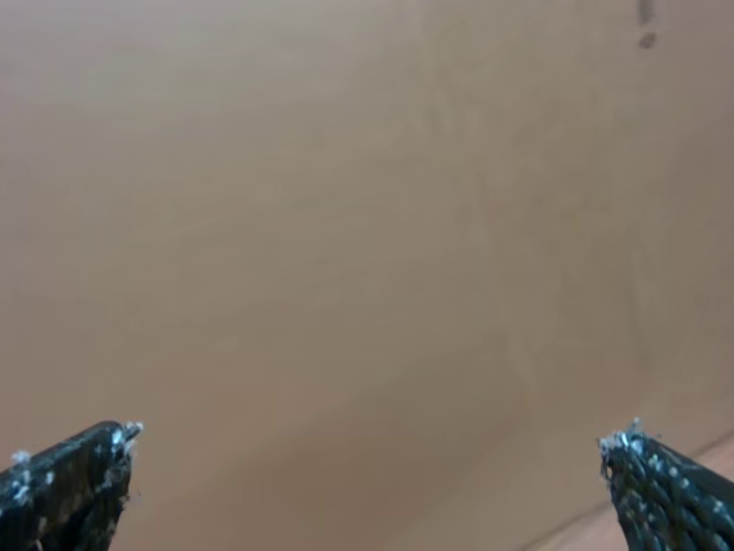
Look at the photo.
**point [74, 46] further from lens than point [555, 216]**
No.

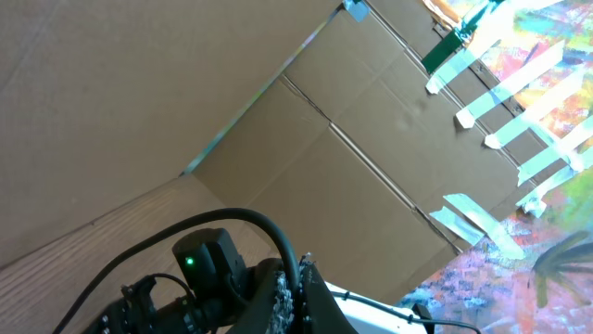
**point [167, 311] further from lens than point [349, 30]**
No.

